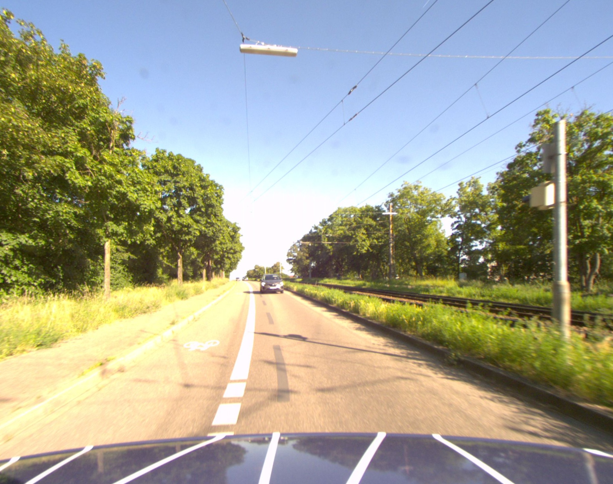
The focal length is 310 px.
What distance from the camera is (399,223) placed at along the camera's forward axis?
45651mm

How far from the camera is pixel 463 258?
4221 cm

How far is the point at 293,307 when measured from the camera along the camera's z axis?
57.6 ft

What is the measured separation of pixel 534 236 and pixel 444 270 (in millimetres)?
24230

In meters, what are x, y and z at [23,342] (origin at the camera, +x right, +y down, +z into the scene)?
(-5.40, 1.89, 5.27)

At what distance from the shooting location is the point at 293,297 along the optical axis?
994 inches

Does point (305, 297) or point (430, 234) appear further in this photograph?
point (430, 234)

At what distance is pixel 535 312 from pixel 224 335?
40.5 feet

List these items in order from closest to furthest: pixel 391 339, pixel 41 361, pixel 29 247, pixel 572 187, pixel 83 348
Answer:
pixel 41 361 < pixel 83 348 < pixel 391 339 < pixel 29 247 < pixel 572 187

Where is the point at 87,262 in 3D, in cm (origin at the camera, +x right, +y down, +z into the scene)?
(-1351, 127, 1797)

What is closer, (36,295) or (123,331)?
(123,331)

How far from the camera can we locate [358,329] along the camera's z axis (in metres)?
9.66

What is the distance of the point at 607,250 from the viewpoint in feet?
60.8

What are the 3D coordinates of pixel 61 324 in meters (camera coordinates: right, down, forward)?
(-6.27, 2.08, 7.22)

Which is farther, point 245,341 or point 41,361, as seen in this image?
point 245,341

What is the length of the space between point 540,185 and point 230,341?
763 inches

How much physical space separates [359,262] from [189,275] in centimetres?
2691

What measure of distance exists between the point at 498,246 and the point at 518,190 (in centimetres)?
665

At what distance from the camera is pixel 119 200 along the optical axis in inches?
437

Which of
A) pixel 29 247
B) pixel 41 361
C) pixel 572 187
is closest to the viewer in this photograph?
pixel 41 361

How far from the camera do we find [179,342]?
25.0ft

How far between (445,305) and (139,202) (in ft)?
50.5

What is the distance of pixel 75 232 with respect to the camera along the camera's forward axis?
14360mm
